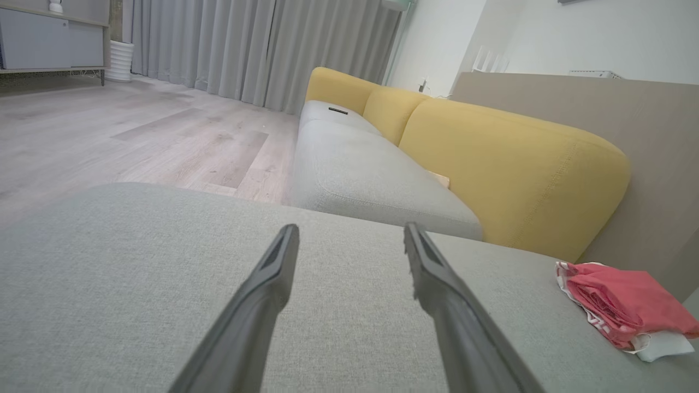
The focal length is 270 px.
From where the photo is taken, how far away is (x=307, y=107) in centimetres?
222.7

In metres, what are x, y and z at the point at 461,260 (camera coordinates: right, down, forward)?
(0.192, 0.088, 0.453)

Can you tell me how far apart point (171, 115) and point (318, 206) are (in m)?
2.00

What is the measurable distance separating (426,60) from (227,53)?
2.39m

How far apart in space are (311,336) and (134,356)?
0.444 ft

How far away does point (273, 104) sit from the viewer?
3.56 meters

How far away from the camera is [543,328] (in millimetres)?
343

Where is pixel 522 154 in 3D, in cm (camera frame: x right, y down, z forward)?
(52.8, -16.4, 80.3)

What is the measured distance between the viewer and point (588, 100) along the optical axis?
3.029 feet

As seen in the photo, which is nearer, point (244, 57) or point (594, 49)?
point (594, 49)

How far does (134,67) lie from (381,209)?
3995mm

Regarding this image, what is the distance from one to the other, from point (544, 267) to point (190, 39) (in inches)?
158.82

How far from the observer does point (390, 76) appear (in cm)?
331.4

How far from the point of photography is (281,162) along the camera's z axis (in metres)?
1.77

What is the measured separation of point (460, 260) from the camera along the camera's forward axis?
45.1 centimetres

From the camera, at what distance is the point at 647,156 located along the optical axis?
2.391 feet

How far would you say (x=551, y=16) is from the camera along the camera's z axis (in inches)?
57.71

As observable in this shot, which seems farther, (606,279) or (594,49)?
(594,49)

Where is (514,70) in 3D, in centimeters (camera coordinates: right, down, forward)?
(107.3, -89.4, 169.3)

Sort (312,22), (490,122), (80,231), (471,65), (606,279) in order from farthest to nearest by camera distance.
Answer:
(312,22) → (471,65) → (490,122) → (606,279) → (80,231)

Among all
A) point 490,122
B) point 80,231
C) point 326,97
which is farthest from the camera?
point 326,97

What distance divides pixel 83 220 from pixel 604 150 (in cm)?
109.1
